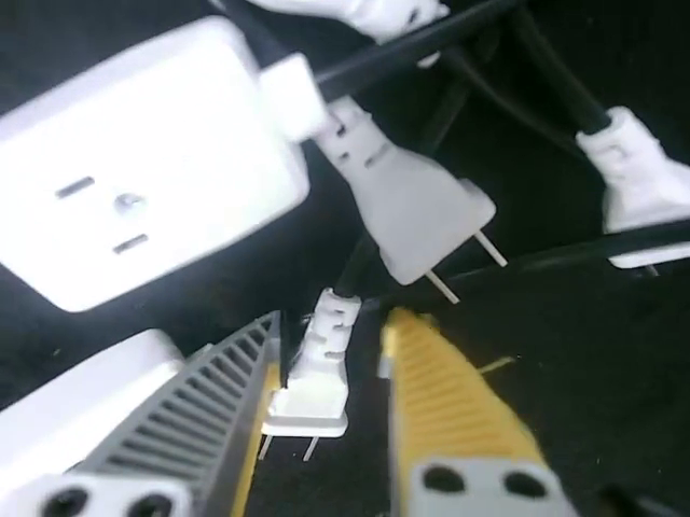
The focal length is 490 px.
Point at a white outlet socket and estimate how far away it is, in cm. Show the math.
Pixel: (139, 162)
Opposite edges: (84, 74), (180, 265)
Apparent size = √((180 − 84)² + (265 − 74)²) = 214 px
Real size ≈ 3.3 cm
Depth = focal length × real size / apparent size = 490 × 3.3 / 214 = 7.6 cm
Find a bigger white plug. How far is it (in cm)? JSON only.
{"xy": [415, 214], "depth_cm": 9.4}
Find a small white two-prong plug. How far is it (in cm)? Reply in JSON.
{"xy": [316, 376], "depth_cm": 12.2}
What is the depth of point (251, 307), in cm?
11.7
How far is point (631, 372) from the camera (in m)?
0.149
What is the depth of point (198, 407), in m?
0.092
